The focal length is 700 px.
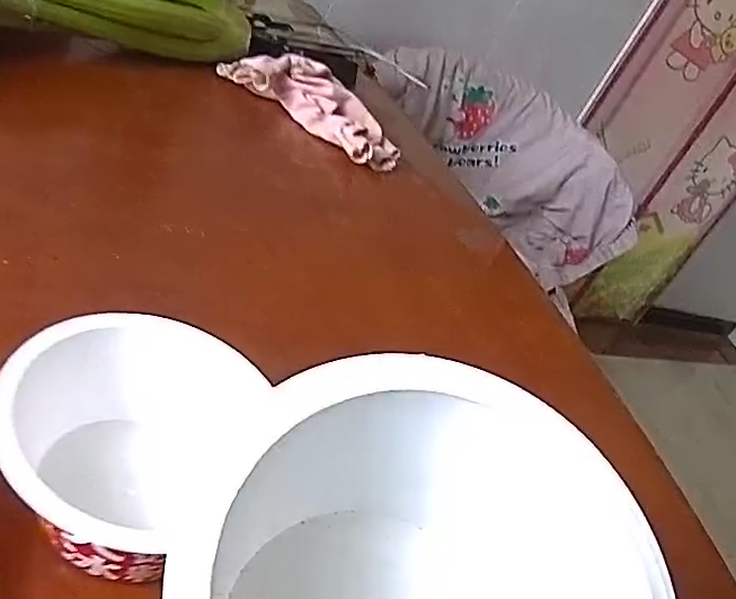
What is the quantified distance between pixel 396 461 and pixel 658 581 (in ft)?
0.214

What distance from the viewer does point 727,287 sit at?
8.667 ft

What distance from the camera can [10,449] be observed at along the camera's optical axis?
7.60 inches

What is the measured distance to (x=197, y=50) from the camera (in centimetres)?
63.8

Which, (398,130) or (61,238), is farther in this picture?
(398,130)

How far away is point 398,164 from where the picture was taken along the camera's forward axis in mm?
649

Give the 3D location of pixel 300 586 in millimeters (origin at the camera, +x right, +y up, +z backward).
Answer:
(-15, -63, -144)

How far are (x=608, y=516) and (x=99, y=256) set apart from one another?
315 mm

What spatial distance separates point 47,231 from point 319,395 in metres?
0.303

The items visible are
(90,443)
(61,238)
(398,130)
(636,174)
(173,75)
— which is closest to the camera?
(90,443)

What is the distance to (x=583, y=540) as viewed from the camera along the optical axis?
0.145 m

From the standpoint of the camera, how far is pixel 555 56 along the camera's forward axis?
5.048ft

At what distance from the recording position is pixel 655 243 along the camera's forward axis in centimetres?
220.8

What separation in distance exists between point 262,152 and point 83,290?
24.5 cm

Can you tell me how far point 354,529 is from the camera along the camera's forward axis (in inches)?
6.11

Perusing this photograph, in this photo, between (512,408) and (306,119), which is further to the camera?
(306,119)

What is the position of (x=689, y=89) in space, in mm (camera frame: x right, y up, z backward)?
(883, 628, -1747)

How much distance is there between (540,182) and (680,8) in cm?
72.0

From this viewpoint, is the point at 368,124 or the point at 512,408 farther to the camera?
the point at 368,124

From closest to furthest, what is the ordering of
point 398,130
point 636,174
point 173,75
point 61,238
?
point 61,238 → point 173,75 → point 398,130 → point 636,174

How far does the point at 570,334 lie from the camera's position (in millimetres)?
533

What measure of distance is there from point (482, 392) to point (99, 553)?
142mm

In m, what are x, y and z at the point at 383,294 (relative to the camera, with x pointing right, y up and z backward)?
(0.010, 0.003, -0.457)
